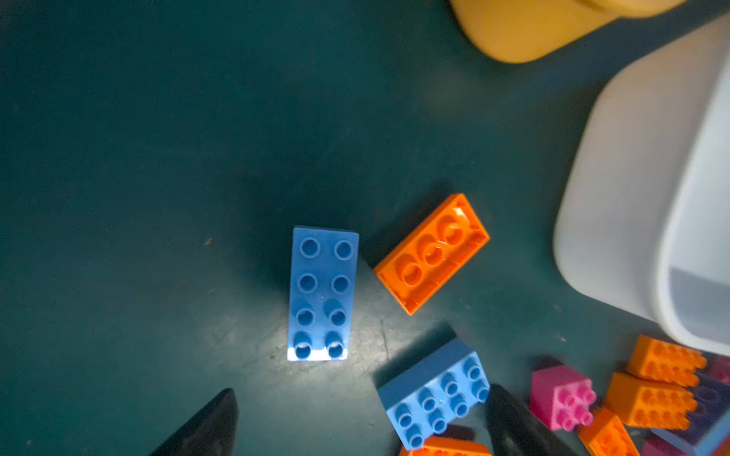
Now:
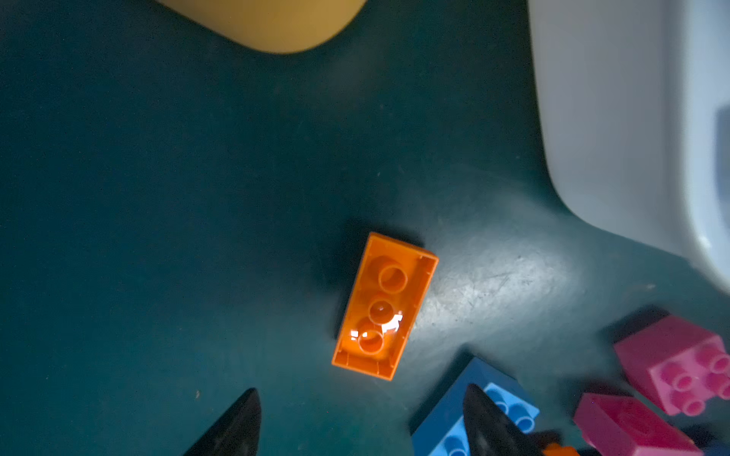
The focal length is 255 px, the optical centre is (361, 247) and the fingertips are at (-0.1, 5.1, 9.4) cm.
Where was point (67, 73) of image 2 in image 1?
out of view
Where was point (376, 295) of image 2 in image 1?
[434, 242]
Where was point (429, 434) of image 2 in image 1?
[404, 385]
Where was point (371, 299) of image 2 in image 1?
[429, 243]
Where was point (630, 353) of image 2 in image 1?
[542, 378]
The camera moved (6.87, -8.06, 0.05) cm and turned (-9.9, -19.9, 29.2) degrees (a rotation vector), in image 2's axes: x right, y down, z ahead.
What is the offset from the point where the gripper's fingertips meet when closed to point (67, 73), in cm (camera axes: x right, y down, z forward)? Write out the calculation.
In image 1: out of view, so can't triangulate
Depth ≈ 10.5 cm
Right of the camera ≈ -12.0 cm
Down from the camera ≈ -6.8 cm
Offset = (right, down, depth) − fingertips = (-12.0, -6.8, 10.5) − (-0.1, 5.1, 9.4) = (-11.9, -11.9, 1.1) cm
If I closed now, would that point be between the fingertips? no
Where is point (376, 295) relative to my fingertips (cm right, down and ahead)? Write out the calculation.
In image 1: (434, 242)
Lens distortion: small
Without the rotation = (434, 242) rotated by (9.9, 19.9, -29.2) degrees = (518, 125)
Shift in y = 125 − 295 = -170 px
Pixels from centre = 125 − 247 = -122 px
Depth = (focal length × move down − pixels from centre × move ahead) / shift = (255 × (-8.06) − (-122) × 0.05) / (-170) = (-2055.3 − (-6.1)) / (-170) = -2049.2 / (-170) = 12.1 cm
Right of the camera ≈ 0.7 cm
Down from the camera ≈ 2.1 cm
Offset = (right, down, depth) − fingertips = (0.7, 2.1, 12.1) − (-0.1, 5.1, 9.4) = (0.8, -3.0, 2.7) cm
If I closed now, would that point be between the fingertips? no
